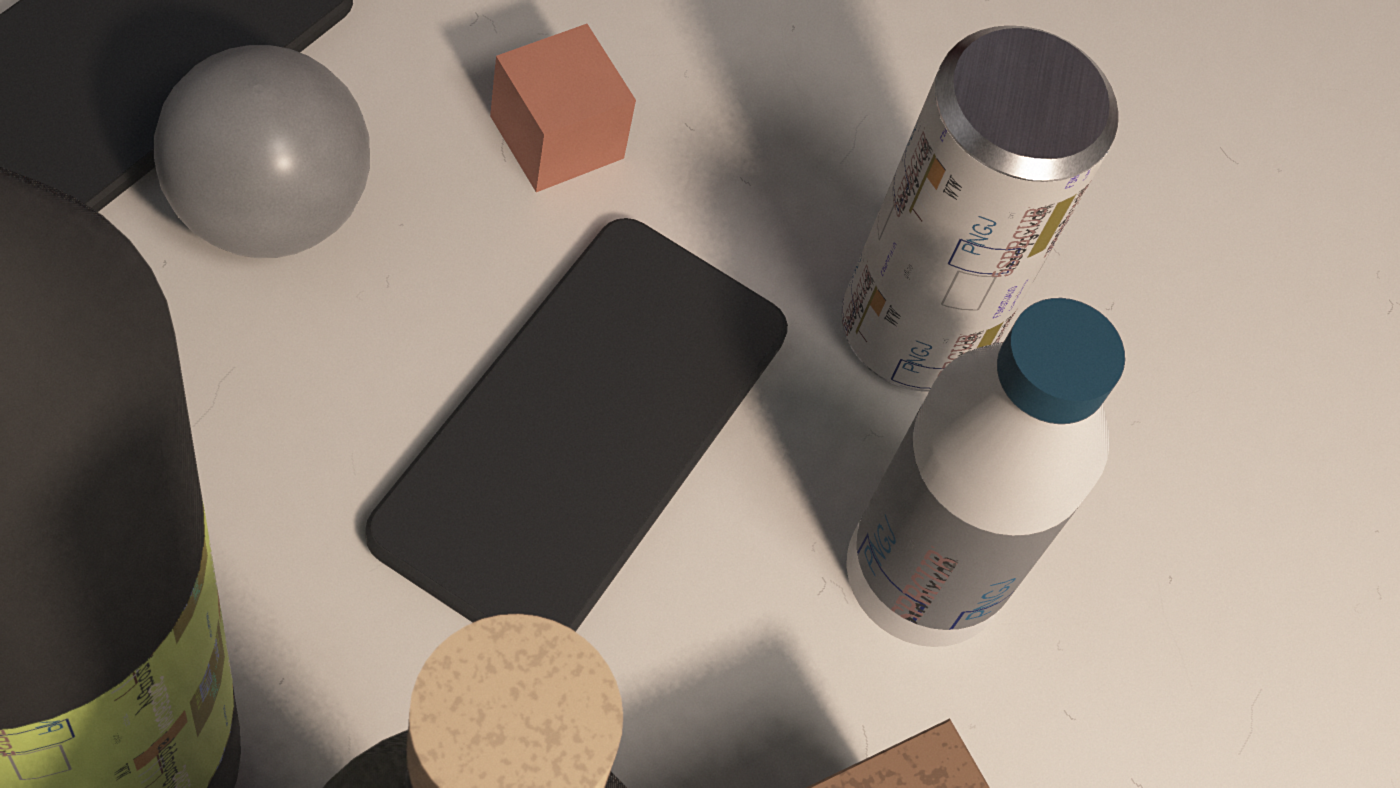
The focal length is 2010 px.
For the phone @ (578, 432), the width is 3 in.
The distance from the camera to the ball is 24 in.
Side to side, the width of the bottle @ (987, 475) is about 2 in.
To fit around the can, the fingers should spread 2 in.
